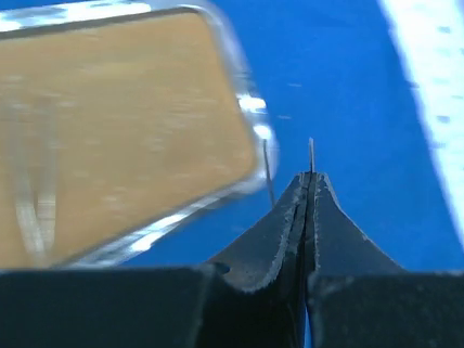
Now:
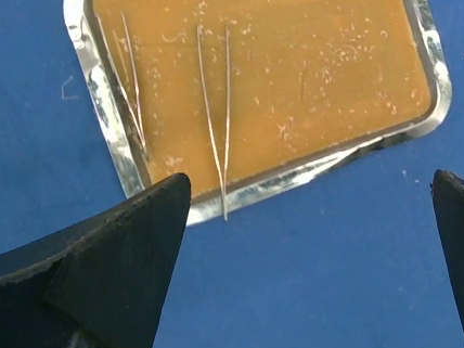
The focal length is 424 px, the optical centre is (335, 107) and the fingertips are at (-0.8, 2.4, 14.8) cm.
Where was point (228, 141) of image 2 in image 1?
[51, 219]
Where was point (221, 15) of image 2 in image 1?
[36, 89]
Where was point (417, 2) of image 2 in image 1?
[240, 73]
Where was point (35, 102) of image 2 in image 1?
out of view
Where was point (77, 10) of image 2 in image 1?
out of view
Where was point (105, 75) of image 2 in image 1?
out of view
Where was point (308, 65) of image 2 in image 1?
[137, 135]
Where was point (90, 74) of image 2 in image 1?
out of view
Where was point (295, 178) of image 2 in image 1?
[128, 249]
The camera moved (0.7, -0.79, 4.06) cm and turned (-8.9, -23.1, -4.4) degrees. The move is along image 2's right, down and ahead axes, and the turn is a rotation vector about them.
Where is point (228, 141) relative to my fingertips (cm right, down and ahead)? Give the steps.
Same point in image 1: (51, 219)
Lens distortion: too large to triangulate
Depth by eye ≈ 30.7 cm
Right of the camera = (x − centre x) × depth / focal length = (228 − 335) × 30.7 / 424 = -7.7 cm
Down from the camera = (y − centre y) × depth / focal length = (141 − 107) × 30.7 / 424 = 2.5 cm
From the fingertips = (right, down, depth) − fingertips = (-7.7, 2.5, 30.7) − (-0.8, 2.4, 14.8) = (-6.9, 0.1, 15.9) cm
Is that point where the fingertips would close? no
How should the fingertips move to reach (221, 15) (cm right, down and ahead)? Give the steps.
Same point in image 1: (36, 89)
Lens distortion: small, but there's too little parallax to triangulate reliably
Depth by eye ≈ 30.9 cm
Right of the camera = (x − centre x) × depth / focal length = (221 − 335) × 30.9 / 424 = -8.3 cm
Down from the camera = (y − centre y) × depth / focal length = (15 − 107) × 30.9 / 424 = -6.7 cm
From the fingertips = (right, down, depth) − fingertips = (-8.3, -6.7, 30.9) − (-0.8, 2.4, 14.8) = (-7.5, -9.1, 16.1) cm
Is that point where the fingertips would close? no
